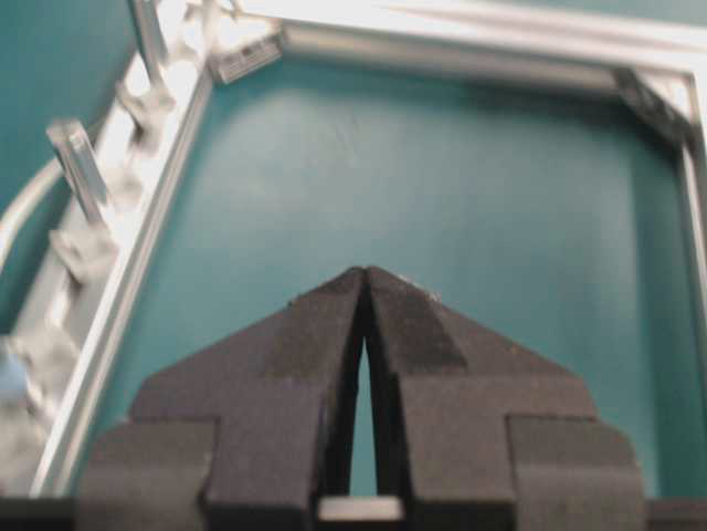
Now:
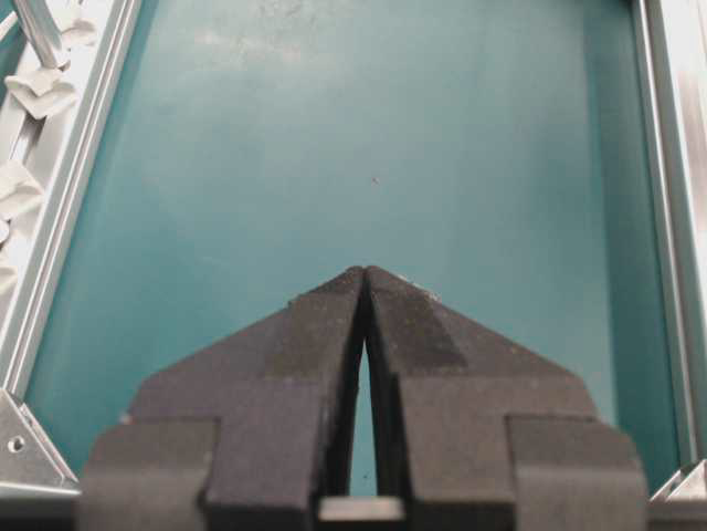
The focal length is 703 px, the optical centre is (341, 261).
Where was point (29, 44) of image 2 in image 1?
[76, 201]
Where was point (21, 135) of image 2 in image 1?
[61, 293]
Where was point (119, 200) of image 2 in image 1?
[155, 358]
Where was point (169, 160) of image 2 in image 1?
[207, 316]
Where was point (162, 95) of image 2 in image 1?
[204, 246]
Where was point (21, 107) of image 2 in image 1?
[63, 264]
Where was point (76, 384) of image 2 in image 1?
out of view
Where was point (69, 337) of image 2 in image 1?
hidden
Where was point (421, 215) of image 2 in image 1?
hidden
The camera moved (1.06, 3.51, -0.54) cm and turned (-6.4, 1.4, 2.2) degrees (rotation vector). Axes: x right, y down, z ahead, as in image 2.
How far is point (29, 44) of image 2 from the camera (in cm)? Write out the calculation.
Match in image 1: (76, 201)
Lens distortion: small
Without the rotation = (76, 201) rotated by (6.4, -1.4, -2.2) degrees = (48, 131)
Shift in y = 131 - 44 = 87 px
Pixels from centre = 131 - 261 = -130 px
Depth = (focal length · move down - pixels from centre · move ahead) / shift = (703 · 3.51 - (-130) · (-0.54)) / 87 = (2467.53 - 70.2) / 87 = 2397.33 / 87 = 27.6 cm
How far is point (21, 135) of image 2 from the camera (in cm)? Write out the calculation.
Match in image 1: (61, 293)
Lens distortion: small
Without the rotation = (61, 293) rotated by (6.4, -1.4, -2.2) degrees = (41, 226)
Shift in y = 226 - 135 = 91 px
Pixels from centre = 226 - 261 = -35 px
Depth = (focal length · move down - pixels from centre · move ahead) / shift = (703 · 3.51 - (-35) · (-0.54)) / 91 = (2467.53 - 18.9) / 91 = 2448.63 / 91 = 26.9 cm
